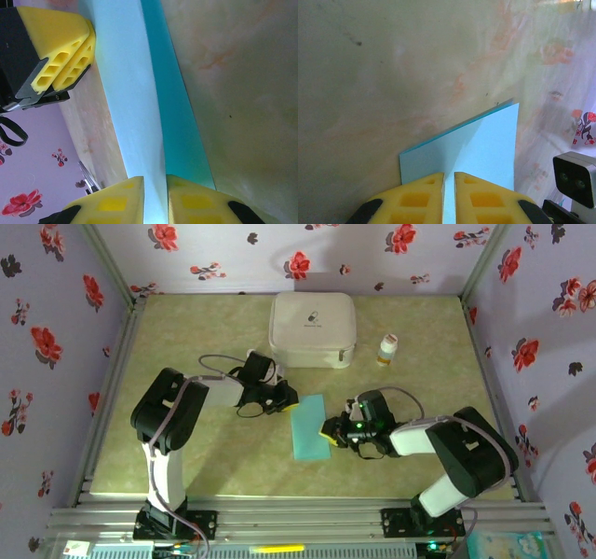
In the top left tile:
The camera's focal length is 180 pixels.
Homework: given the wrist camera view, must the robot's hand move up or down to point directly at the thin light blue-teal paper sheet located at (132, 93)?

up

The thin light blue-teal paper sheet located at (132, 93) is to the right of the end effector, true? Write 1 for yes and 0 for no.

0

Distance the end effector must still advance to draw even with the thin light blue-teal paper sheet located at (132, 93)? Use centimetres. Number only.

4.2

